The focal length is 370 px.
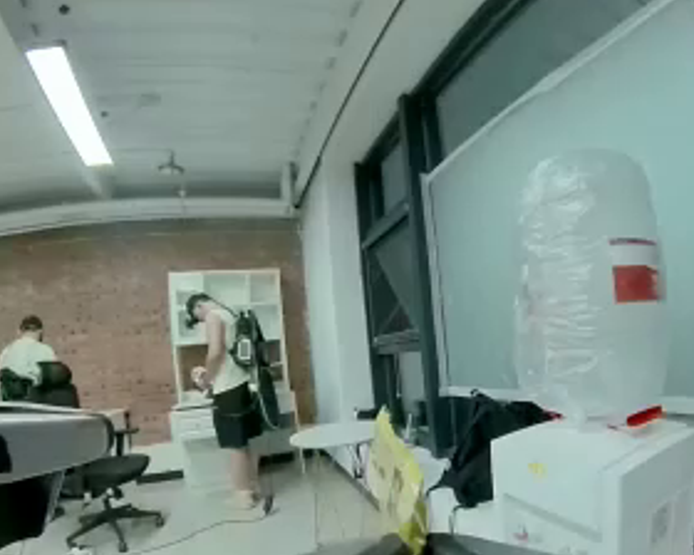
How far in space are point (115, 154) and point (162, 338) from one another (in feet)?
5.902

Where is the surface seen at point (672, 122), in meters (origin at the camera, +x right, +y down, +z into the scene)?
(0.921, -0.507, 0.842)

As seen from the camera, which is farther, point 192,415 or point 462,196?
point 192,415

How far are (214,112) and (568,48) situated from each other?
2.591 metres

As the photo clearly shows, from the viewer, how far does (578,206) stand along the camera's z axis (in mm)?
538

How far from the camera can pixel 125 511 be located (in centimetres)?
226.9

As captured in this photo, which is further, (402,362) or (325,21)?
(402,362)

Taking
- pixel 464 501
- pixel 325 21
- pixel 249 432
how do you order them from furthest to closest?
pixel 249 432
pixel 325 21
pixel 464 501

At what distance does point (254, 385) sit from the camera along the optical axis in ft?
9.865

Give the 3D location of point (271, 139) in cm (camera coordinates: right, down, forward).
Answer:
(-70.7, -126.8, 349.1)

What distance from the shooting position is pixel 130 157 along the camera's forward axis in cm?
335.6

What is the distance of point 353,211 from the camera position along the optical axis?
130.26 inches

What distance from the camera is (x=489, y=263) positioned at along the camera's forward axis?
67.53 inches

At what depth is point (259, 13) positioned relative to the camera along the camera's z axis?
211.0cm

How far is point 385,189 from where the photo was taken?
10.367 feet

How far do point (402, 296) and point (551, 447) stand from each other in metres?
2.095

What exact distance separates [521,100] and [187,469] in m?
3.597

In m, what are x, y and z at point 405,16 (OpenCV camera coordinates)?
(0.254, -1.384, 1.821)

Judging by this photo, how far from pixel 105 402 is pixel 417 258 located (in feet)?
11.303

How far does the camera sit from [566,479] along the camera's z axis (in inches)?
18.59

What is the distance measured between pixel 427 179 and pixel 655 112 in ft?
4.740

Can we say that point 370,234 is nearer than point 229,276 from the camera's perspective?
Yes

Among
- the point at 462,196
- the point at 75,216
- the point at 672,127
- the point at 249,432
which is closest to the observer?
the point at 672,127
